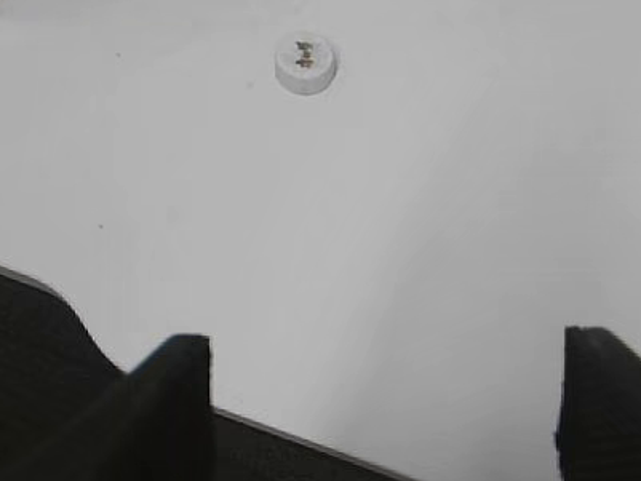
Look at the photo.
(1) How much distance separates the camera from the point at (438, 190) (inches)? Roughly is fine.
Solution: 14in
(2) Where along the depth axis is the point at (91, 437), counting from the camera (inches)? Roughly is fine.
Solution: 4in
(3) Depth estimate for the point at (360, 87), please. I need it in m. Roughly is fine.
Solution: 0.38m
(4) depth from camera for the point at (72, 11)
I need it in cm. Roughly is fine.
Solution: 39cm
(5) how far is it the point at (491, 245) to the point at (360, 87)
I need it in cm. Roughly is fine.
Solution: 10cm
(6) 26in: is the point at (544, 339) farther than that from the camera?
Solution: nope
